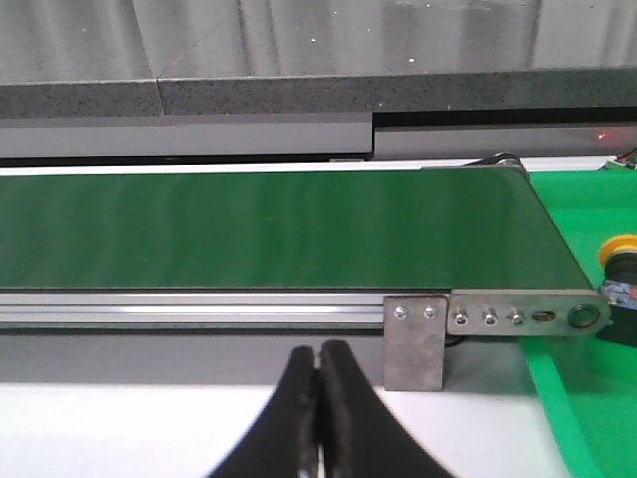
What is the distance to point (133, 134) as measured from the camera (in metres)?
0.598

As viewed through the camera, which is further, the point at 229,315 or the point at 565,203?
the point at 565,203

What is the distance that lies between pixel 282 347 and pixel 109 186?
183 mm

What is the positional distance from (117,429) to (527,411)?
0.750 feet

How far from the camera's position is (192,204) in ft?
1.272

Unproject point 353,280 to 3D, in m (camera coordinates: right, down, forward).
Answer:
(0.019, 0.023, 0.302)

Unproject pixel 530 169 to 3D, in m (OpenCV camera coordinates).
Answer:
(0.215, -0.070, 0.560)

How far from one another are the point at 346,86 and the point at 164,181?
0.223 metres

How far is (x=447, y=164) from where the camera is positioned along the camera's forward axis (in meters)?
0.580

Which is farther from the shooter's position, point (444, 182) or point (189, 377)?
point (444, 182)

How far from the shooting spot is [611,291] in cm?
34.5

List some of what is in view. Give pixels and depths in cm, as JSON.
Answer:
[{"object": "bright green plastic tray", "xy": [619, 371], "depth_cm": 32.7}, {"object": "button", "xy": [630, 283], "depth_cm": 34.9}]

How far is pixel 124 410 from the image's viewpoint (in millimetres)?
321

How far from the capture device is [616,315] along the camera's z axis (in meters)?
0.337

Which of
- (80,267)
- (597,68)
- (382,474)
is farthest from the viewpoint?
(597,68)

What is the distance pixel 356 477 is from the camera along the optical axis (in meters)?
0.068

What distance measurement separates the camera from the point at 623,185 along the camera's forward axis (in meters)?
0.476

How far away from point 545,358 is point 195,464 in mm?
194
